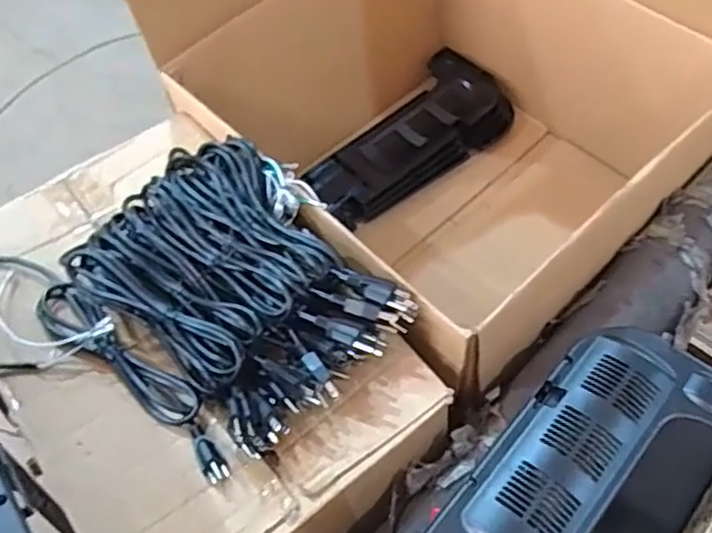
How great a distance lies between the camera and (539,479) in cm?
55.5

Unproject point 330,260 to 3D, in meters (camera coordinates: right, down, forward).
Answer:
(-0.024, -0.004, 0.655)

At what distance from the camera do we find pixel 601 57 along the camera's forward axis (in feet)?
3.21

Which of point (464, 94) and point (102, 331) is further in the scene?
point (464, 94)

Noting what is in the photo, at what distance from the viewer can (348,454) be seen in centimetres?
60.0

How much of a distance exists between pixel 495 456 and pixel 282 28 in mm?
722

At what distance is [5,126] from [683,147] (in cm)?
220.8

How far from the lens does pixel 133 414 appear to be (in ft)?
2.15

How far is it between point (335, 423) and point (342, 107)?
65.8cm

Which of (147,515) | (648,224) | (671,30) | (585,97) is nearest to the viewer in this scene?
(147,515)

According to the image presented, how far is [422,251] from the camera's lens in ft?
3.31

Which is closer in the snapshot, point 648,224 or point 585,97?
point 648,224

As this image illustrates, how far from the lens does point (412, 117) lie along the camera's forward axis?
1.12m

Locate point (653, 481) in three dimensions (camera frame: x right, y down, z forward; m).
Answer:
(0.451, 0.326, 0.924)

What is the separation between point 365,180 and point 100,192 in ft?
1.30

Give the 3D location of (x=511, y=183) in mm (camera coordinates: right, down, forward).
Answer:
(259, -136, 1064)

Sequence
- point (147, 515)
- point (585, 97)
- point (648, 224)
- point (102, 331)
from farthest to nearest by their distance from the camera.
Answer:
point (585, 97) > point (648, 224) > point (102, 331) > point (147, 515)

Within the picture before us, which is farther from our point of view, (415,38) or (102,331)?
(415,38)

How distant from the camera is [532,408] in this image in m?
0.60

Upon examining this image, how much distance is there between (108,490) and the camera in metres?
0.62

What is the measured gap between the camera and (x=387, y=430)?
60.6 centimetres

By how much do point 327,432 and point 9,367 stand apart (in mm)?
340

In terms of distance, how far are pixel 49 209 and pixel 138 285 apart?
203 millimetres
